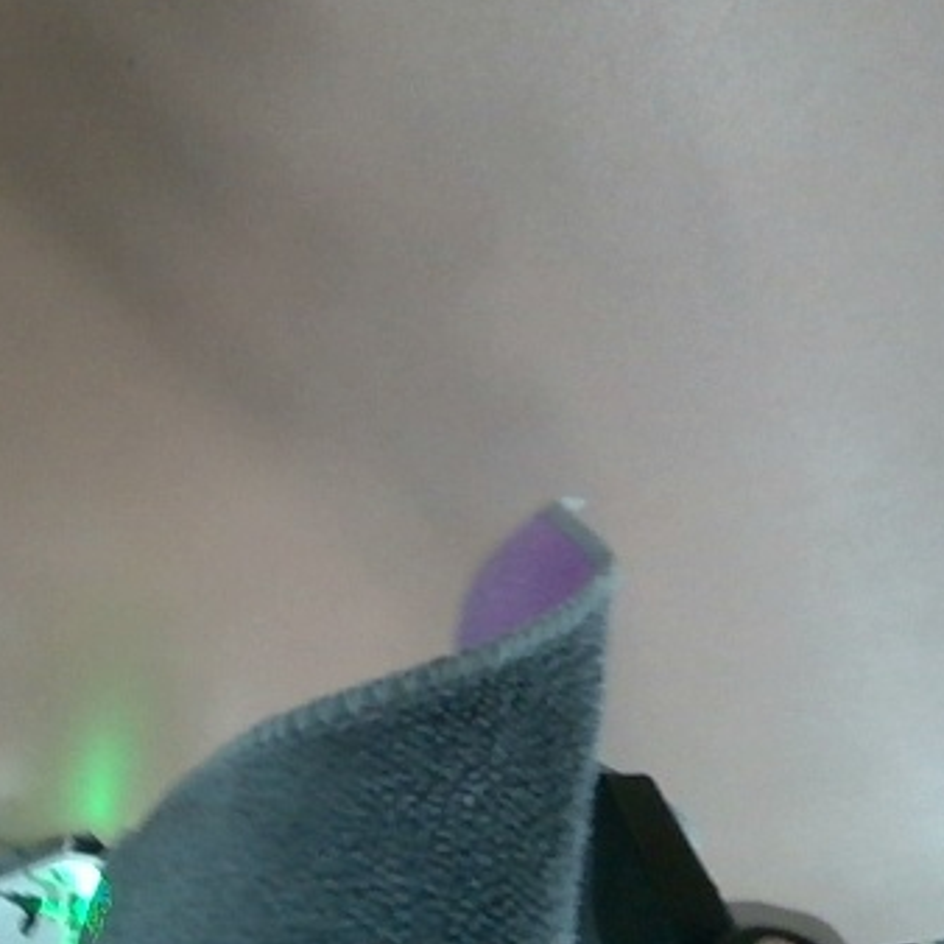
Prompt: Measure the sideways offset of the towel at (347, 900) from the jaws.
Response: Right 1.0cm.

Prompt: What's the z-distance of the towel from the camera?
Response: 14.1cm.

